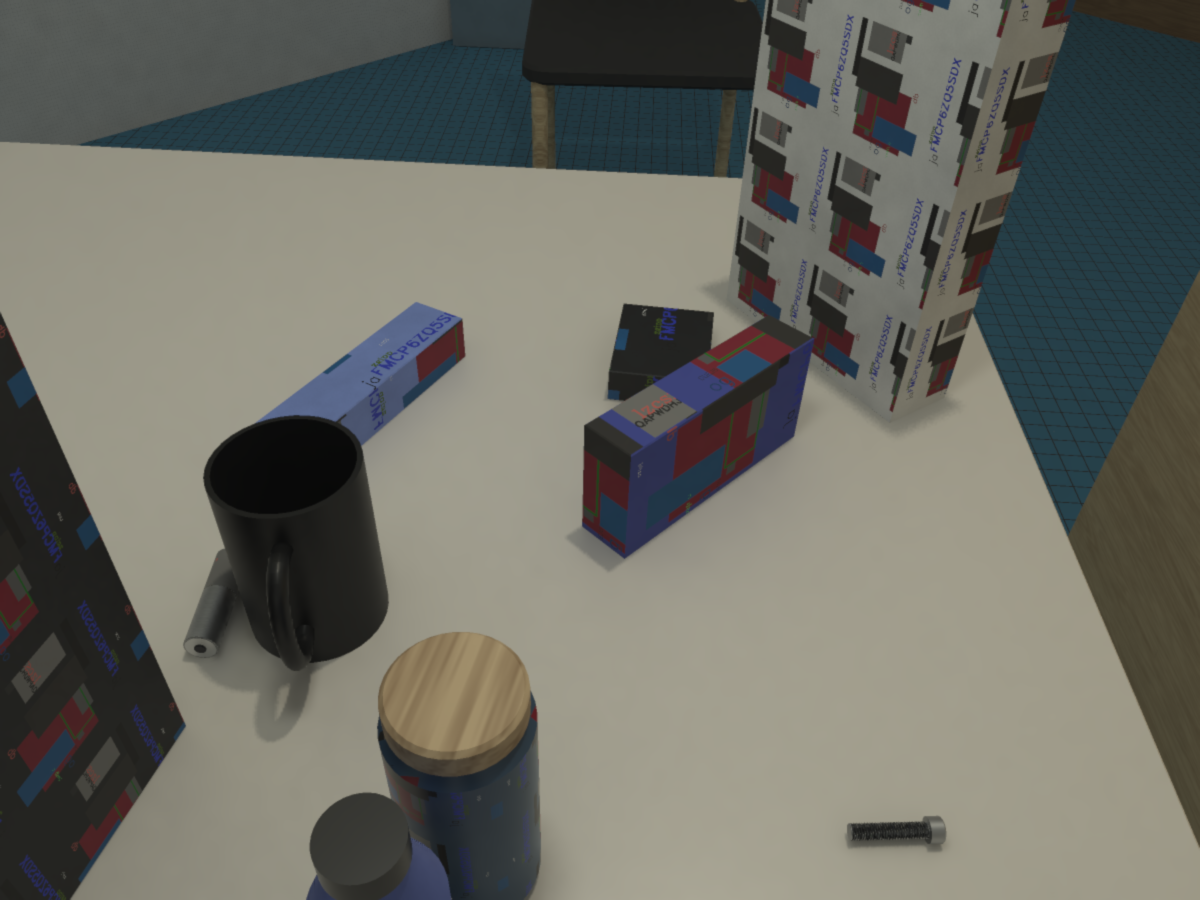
Prompt: Quick sanity check: the mug at x=300, y=540 more than 240 millimeters out from the camera? (Y/N)
Response: Y

Prompt: Quick sanity check: the battery at x=212, y=610 more than 270 millimeters out from the camera? (Y/N)
Response: Y

Prompt: Quick sanity check: the box at x=382, y=372 more than 1500 millimeters out from the camera? (Y/N)
Response: N

Prompt: Quick sanity check: point x=403, y=818 more than 700 millimeters out from the camera? (Y/N)
Response: N

Prompt: Quick sanity check: point x=1021, y=12 more than 1000 millimeters out from the camera? (Y/N)
Response: N

